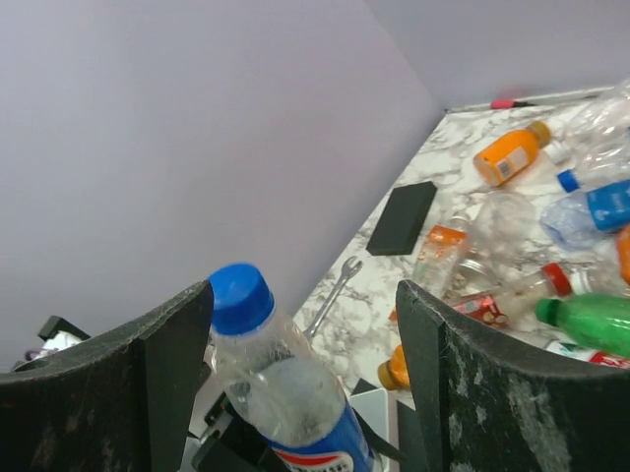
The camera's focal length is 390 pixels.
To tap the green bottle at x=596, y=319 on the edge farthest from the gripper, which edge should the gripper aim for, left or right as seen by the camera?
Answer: right
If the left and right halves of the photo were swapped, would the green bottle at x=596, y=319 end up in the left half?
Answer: yes
